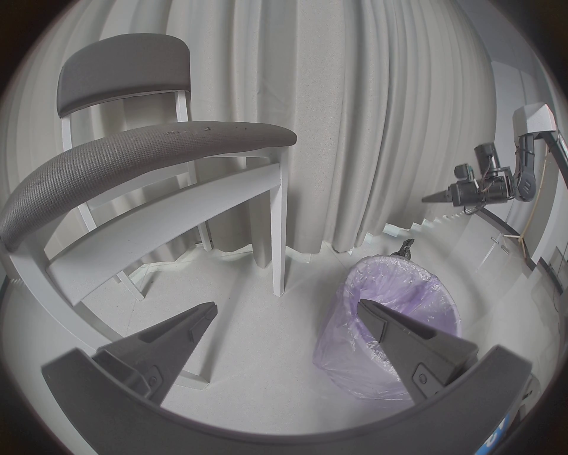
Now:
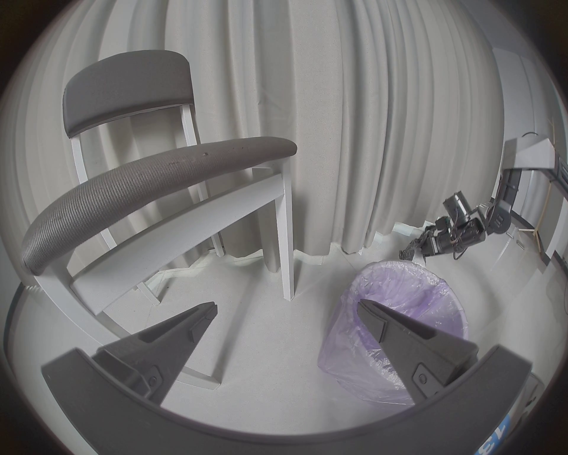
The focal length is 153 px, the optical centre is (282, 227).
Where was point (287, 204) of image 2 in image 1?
[283, 195]
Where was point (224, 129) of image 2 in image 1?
[219, 117]
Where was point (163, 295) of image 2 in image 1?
[147, 290]
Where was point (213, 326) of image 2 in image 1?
hidden
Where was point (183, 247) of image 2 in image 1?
[172, 232]
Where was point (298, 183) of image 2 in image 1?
[292, 177]
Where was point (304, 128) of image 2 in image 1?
[301, 123]
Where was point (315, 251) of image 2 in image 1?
[305, 248]
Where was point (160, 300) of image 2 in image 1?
[144, 295]
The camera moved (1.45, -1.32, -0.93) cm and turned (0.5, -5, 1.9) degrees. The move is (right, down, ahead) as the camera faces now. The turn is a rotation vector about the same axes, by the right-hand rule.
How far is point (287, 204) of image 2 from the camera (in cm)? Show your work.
Match in image 1: (283, 195)
Lens distortion: small
Without the rotation = (283, 195) rotated by (-0.5, 5, -1.9) degrees = (295, 196)
Shift in x = 295 − 287 = 8 px, too small to triangulate
Depth by eye ≈ 29.6 cm
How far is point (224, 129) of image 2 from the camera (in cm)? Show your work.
Match in image 1: (219, 117)
Lens distortion: too large to triangulate
Depth by eye ≈ 36.6 cm
